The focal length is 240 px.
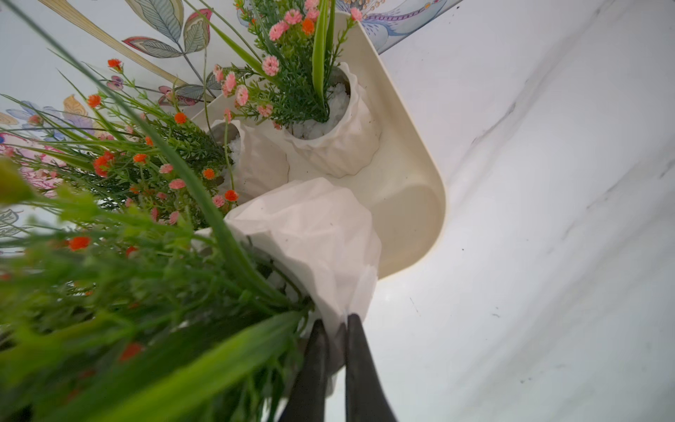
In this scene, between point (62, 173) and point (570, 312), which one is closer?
point (570, 312)

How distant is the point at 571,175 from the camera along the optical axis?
0.194 meters

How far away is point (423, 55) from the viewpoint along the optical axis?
26.9cm

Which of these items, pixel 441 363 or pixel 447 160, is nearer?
pixel 441 363

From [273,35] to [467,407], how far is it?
29.8cm

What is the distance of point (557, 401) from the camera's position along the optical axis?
0.173m

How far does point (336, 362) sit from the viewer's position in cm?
7.0

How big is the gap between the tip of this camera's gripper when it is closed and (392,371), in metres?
0.171

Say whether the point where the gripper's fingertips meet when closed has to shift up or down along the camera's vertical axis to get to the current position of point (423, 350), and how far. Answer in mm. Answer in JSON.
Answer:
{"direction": "down", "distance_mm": 75}

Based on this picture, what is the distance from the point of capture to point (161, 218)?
17.7 centimetres

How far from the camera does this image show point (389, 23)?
278 mm

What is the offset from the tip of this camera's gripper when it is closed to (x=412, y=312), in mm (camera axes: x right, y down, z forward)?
(78, 47, 129)

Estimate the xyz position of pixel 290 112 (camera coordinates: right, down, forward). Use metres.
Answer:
(-0.031, -0.067, 0.189)

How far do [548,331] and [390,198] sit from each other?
159mm

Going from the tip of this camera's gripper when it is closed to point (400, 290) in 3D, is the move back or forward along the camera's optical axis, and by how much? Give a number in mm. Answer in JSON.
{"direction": "forward", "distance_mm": 137}

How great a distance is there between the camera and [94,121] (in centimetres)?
28.3

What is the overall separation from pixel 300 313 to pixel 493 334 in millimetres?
195

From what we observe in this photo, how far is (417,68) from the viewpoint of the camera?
0.269 m

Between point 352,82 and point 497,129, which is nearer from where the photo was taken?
point 352,82

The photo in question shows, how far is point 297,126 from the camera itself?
0.221m

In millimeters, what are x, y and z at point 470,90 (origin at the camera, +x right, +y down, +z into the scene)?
(144, -107, 240)

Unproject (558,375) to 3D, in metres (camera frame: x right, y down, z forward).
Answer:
(0.171, 0.120, 0.176)

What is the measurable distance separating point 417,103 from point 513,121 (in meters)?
0.091

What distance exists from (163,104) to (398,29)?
0.983ft

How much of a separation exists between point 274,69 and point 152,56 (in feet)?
0.616
